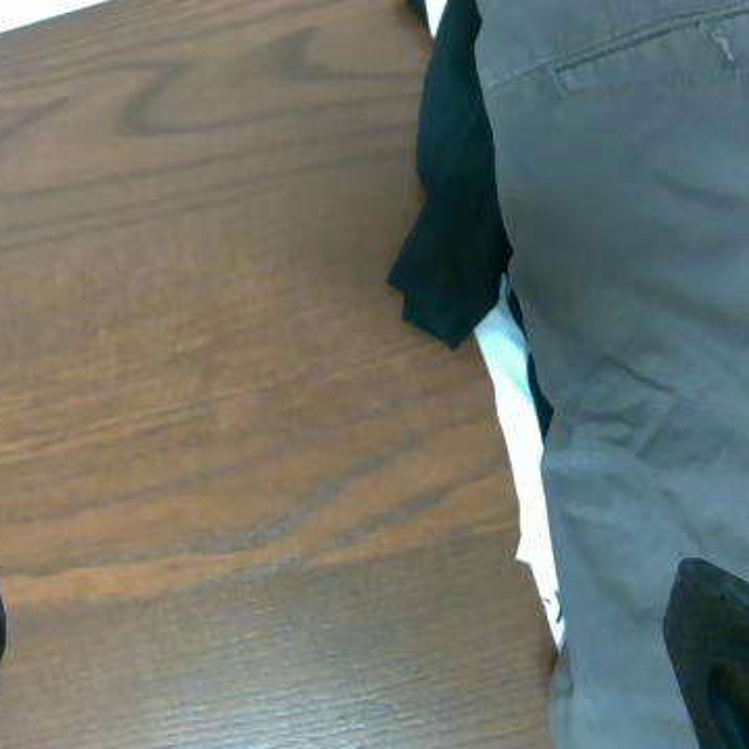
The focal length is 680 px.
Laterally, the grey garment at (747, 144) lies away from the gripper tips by 16.5 centimeters to the right.
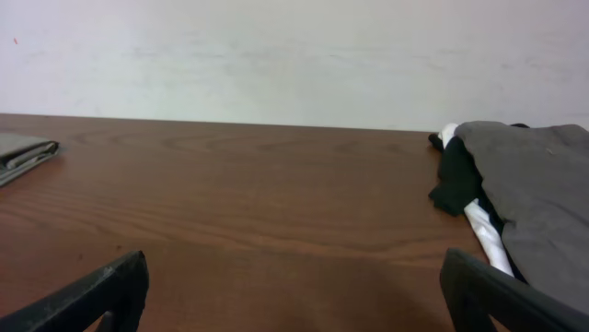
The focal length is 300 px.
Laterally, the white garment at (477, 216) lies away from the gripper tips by 21.7 centimeters to the right.
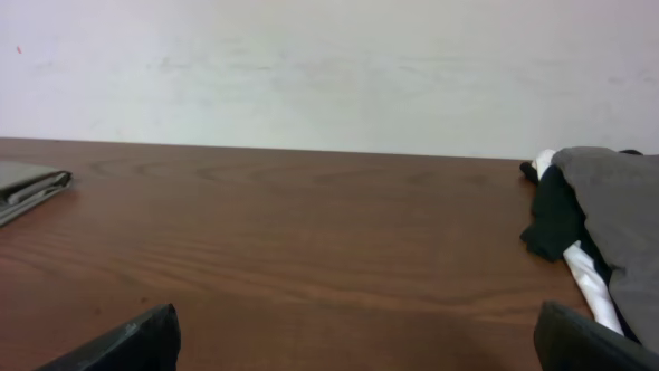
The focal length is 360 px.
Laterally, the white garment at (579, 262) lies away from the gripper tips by 21.7 centimeters to the right.
